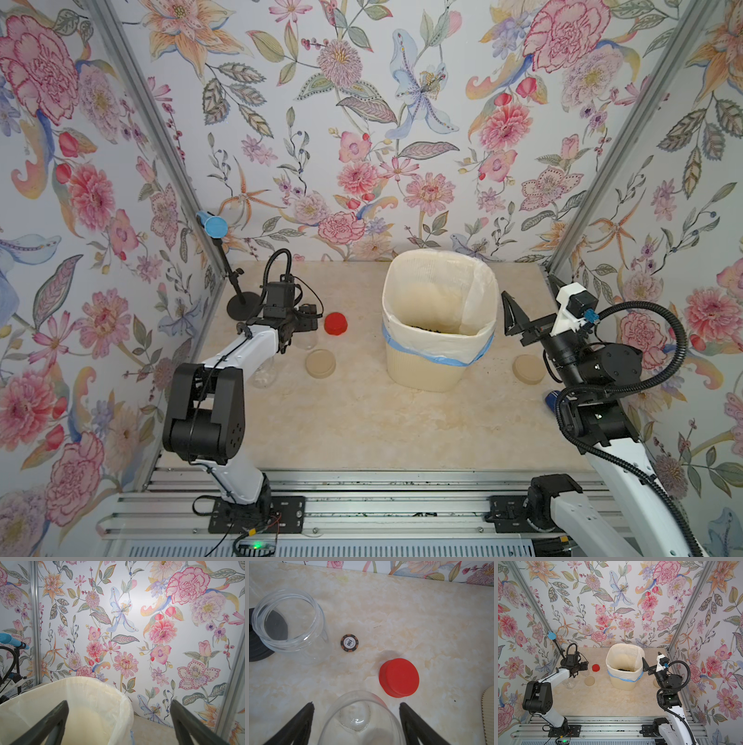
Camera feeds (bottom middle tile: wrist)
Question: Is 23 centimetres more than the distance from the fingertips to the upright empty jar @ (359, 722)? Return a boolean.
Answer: True

